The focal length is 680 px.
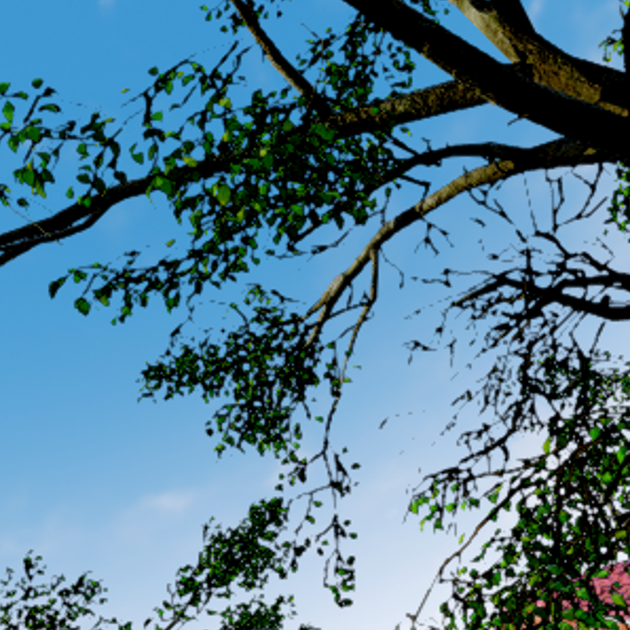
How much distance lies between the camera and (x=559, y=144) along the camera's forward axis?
727cm

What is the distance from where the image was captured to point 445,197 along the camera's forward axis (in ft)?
28.3

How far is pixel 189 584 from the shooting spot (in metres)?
17.4

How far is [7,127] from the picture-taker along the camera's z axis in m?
4.56

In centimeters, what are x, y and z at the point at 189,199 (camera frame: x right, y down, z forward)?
(-105, -88, 566)

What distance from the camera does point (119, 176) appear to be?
18.4 feet

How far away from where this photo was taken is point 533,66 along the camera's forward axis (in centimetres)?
671

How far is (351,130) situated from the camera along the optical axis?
25.7 feet

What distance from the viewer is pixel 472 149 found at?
7.58m

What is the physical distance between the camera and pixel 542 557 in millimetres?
5539
